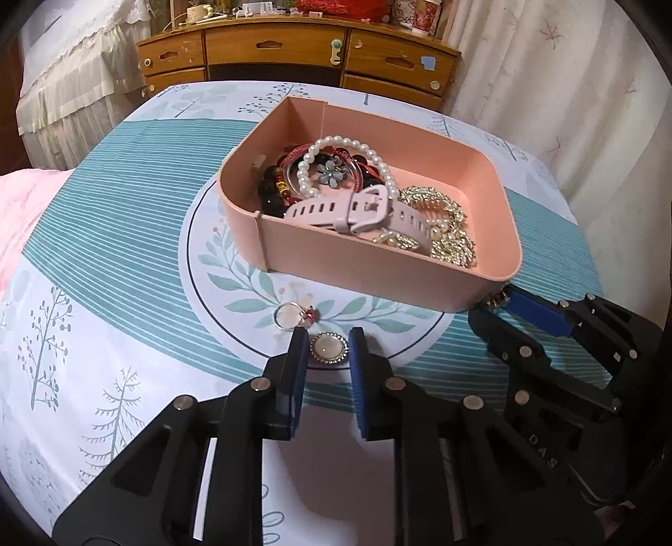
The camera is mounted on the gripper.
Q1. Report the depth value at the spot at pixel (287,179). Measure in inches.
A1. roughly 6in

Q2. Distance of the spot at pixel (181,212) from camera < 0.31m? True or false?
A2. true

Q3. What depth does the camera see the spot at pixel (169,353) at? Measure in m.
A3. roughly 0.11m

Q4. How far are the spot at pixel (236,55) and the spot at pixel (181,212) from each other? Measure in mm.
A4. roughly 835mm

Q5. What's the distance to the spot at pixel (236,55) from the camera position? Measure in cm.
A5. roughly 62cm

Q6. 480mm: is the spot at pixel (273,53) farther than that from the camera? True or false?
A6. true

